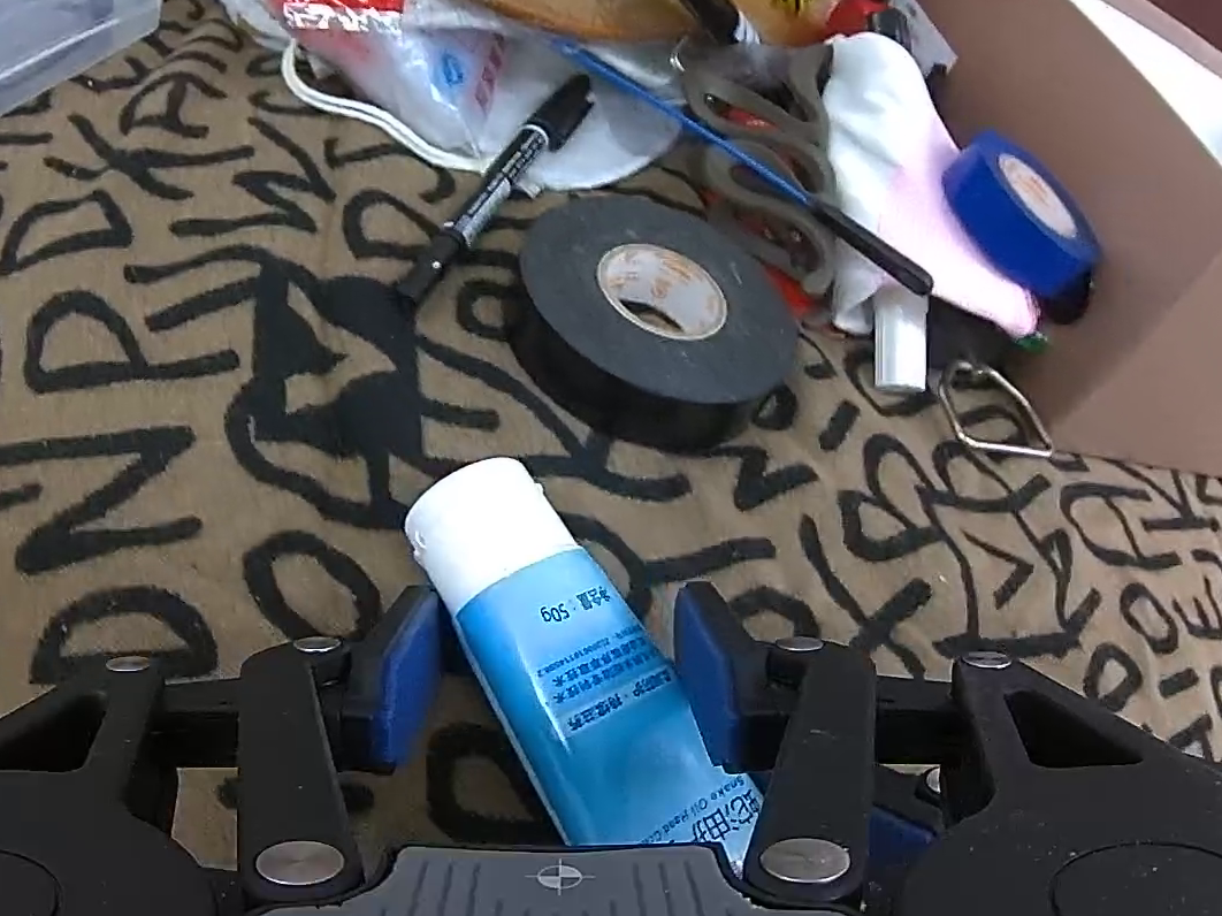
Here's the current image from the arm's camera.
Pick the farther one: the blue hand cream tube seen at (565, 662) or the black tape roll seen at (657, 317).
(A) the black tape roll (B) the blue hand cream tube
(A) the black tape roll
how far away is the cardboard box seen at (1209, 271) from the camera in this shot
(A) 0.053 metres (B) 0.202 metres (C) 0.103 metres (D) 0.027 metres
(B) 0.202 metres
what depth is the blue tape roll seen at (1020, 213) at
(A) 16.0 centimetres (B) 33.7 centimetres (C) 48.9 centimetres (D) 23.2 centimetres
(D) 23.2 centimetres
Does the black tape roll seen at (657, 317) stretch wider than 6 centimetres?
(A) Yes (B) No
(A) Yes
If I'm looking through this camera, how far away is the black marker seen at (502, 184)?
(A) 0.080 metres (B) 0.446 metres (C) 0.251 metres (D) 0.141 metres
(C) 0.251 metres
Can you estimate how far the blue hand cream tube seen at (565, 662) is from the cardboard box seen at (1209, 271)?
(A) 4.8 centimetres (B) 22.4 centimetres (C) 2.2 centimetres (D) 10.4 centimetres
(B) 22.4 centimetres
